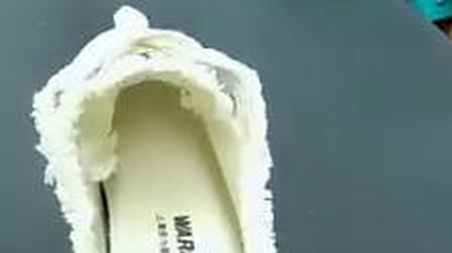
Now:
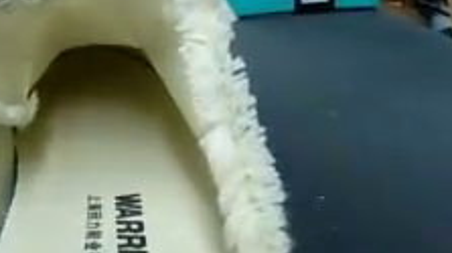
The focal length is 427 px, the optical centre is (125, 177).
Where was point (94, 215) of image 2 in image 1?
[162, 234]
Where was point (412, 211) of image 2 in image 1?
[362, 234]
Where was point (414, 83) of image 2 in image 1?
[401, 102]
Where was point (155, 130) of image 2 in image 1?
[202, 172]
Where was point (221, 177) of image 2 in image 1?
out of view
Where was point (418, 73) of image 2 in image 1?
[408, 89]
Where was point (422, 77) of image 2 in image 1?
[410, 95]
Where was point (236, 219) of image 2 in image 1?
out of view
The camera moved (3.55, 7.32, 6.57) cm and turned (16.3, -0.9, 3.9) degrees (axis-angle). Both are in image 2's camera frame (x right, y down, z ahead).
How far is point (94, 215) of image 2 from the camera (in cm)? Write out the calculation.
Same point in image 1: (162, 234)
Lens distortion: small
With the camera's turn undone = (162, 234) rotated by (-16.3, 0.9, -3.9) degrees = (181, 363)
Shift in y = 363 - 215 = 148 px
Pixels from centre = 363 - 177 = 186 px
Depth = (focal length * move down - pixels from centre * move ahead) / shift = (427 * 7.32 - 186 * 6.57) / 148 = (3125.64 - 1222.02) / 148 = 1903.62 / 148 = 12.9 cm
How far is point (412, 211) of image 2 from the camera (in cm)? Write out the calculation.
Same point in image 1: (362, 234)
Lens distortion: too large to triangulate
Estimated depth: about 14.3 cm
